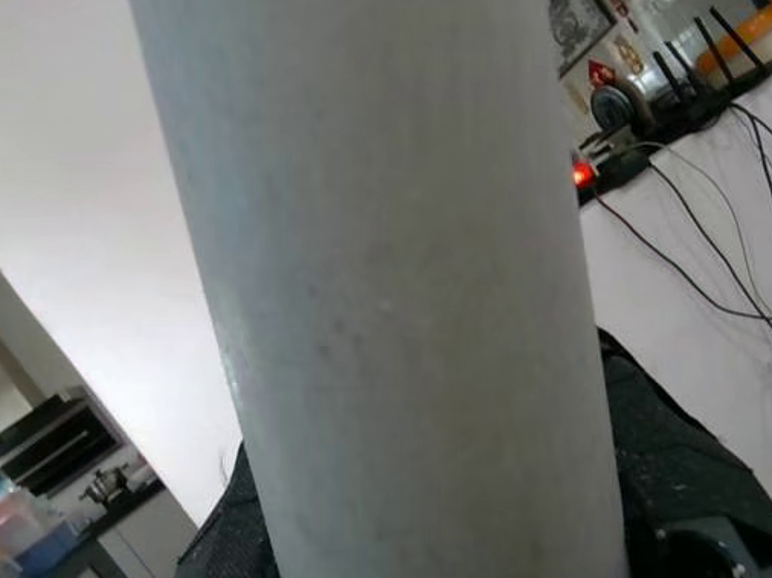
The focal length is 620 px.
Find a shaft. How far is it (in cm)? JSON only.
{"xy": [405, 337], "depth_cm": 5.2}
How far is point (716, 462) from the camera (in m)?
0.064
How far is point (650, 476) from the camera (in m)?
0.063
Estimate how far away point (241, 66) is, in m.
0.055
